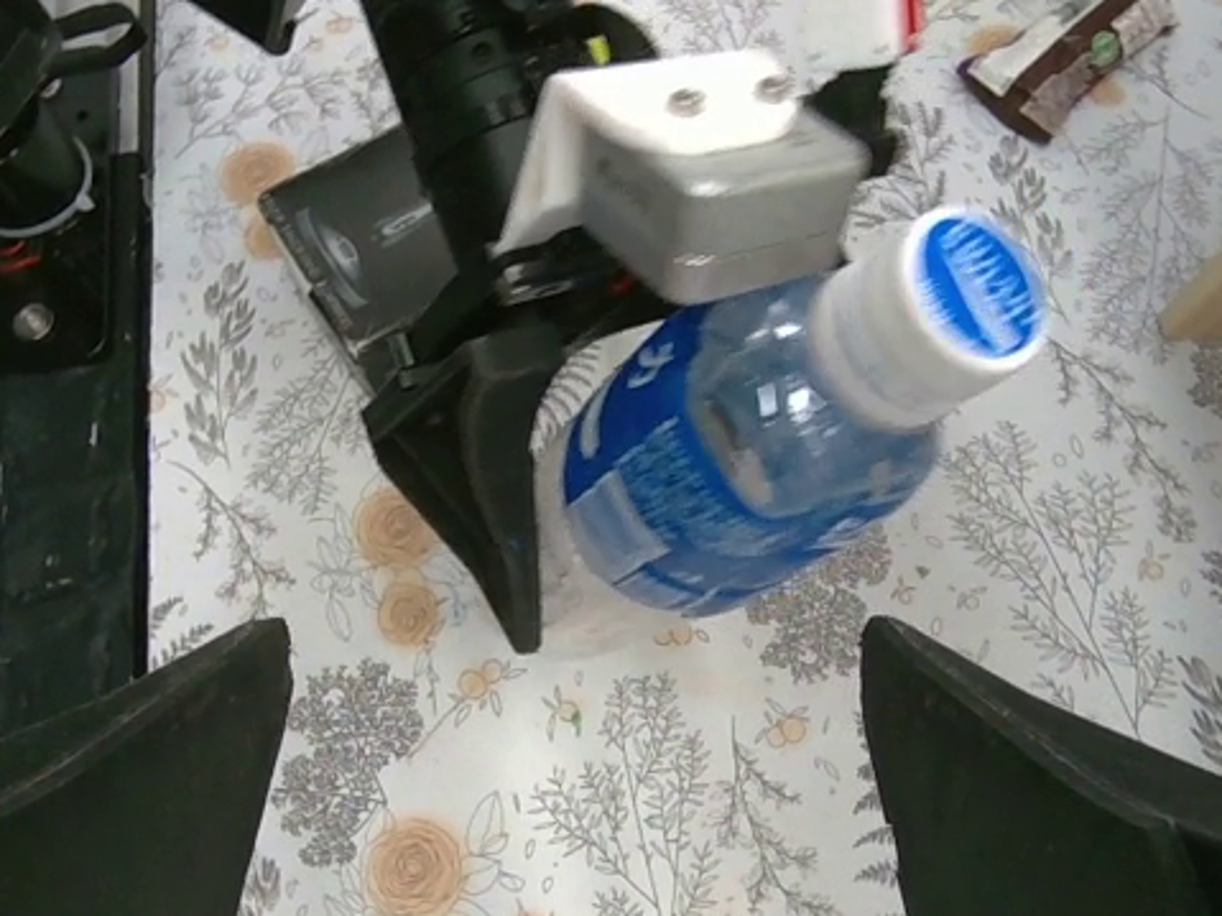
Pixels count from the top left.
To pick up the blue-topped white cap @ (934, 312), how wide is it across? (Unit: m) 0.038
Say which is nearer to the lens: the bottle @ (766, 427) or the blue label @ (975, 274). blue label
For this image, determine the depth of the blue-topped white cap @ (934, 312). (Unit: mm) 154
